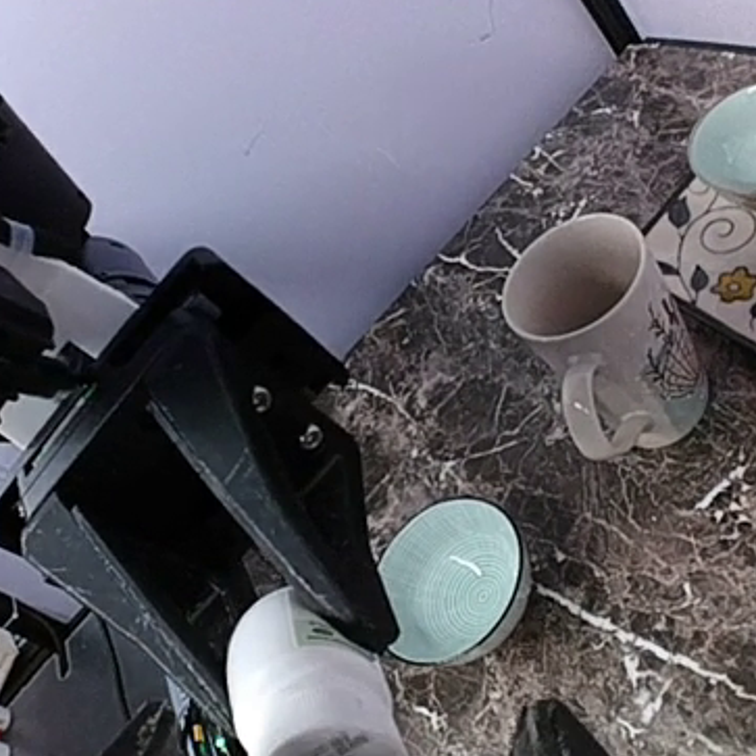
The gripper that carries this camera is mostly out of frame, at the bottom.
- jaw tips to the white bottle located at column 311, row 696 forward along the gripper's axis (mm): 13
- the white bottle located at column 311, row 696 sideways distance from gripper (mm; count right as positive): -7
